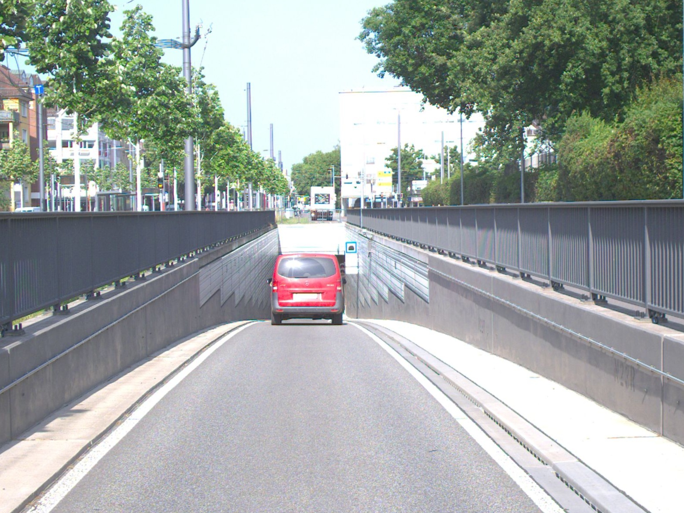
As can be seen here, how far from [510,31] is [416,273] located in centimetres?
2231

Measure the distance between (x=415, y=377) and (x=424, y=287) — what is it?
2046 cm

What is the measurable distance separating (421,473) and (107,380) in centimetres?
656

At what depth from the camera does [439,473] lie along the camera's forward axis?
999cm

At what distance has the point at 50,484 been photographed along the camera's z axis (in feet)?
30.0

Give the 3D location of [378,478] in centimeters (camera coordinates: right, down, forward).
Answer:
(23, 140, 960)

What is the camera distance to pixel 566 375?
52.9 ft

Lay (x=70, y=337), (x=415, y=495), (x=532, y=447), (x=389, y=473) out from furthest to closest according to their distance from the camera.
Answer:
1. (x=70, y=337)
2. (x=532, y=447)
3. (x=389, y=473)
4. (x=415, y=495)

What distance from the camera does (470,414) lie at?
44.1 ft

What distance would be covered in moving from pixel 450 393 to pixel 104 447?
5189 mm

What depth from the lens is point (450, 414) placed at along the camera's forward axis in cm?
1344

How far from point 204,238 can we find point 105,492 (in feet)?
78.1

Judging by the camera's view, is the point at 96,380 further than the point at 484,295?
No

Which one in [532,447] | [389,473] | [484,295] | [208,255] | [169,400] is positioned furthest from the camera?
[208,255]

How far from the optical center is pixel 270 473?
9.85 metres

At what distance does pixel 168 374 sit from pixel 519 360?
15.9 feet

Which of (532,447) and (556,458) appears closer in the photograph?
(556,458)

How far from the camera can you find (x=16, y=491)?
29.0 ft

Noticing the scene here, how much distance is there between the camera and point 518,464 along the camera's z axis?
10316 millimetres

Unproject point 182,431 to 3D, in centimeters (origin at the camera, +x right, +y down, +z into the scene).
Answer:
(-129, 140, 1219)

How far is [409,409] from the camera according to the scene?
13876mm

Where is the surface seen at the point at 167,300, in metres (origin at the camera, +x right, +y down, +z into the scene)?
(-2.57, 0.64, 22.23)

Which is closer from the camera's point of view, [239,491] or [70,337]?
[239,491]
